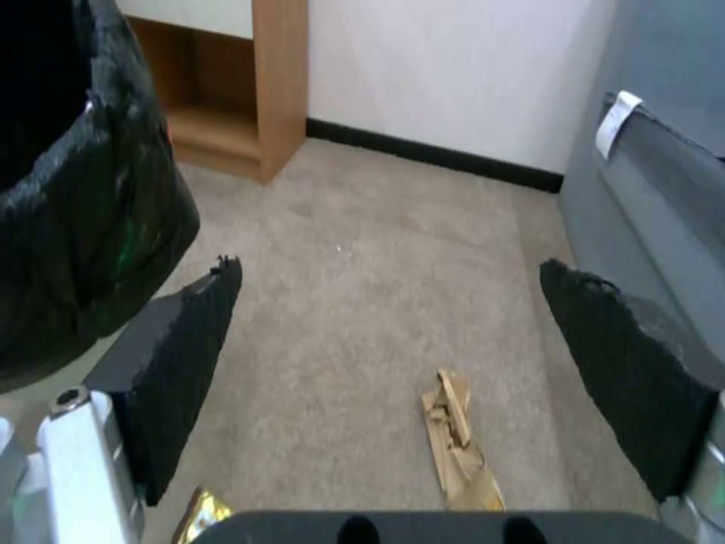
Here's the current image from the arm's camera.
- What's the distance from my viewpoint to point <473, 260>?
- 0.858 m
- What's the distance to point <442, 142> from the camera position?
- 1.164 m
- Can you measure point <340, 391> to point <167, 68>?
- 0.957 m
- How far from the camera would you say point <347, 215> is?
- 0.932 m
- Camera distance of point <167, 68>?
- 1.088 m
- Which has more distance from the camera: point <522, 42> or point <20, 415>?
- point <522, 42>
